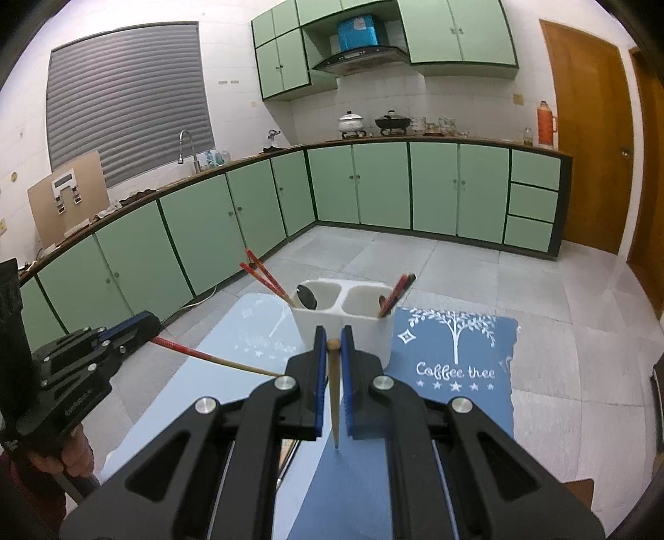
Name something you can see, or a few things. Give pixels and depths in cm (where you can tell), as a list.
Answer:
- plain wooden chopstick [334, 395]
- dark spoon [307, 296]: 39.1 cm

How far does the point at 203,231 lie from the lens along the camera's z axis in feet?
4.731

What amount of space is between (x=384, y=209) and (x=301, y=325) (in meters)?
1.765

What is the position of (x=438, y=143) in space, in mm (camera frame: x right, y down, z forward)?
(709, -866, 1456)

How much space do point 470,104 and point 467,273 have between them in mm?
1433

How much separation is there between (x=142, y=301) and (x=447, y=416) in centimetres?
160.7

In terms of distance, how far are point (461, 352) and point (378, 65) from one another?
93.53 inches

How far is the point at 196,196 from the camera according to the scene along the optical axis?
1.342 meters

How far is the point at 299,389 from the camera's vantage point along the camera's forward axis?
0.076 m

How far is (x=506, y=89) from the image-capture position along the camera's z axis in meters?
1.271

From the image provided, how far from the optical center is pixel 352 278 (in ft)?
5.118

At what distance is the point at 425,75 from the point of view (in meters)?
1.561

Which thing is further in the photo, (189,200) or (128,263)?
(189,200)

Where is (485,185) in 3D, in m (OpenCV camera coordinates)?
(1.023, -0.578, 1.411)

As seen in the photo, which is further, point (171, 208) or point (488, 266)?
point (488, 266)

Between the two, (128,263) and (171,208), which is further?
(171,208)

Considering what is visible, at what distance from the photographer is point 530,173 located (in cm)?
117.9

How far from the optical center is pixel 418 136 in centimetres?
155.3
